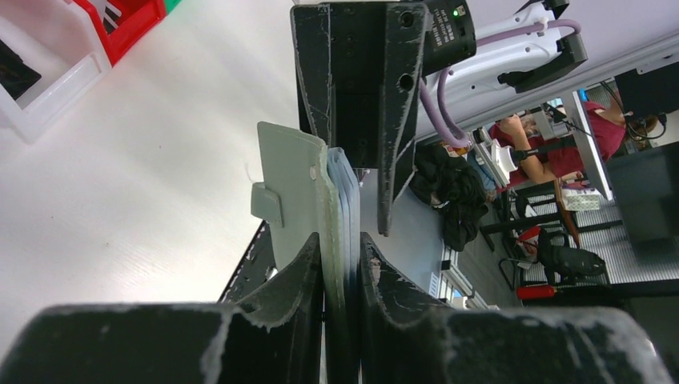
Question: Looking at the image, how far left or right of the fingertips is the white bin at pixel (x=48, y=32)?
Answer: 0.295 m to the left

Question: How far in front of the tool tip does the white bin at pixel (x=48, y=32) sit along the tool axis, ignoring sideways offset?
Answer: 0.267 m

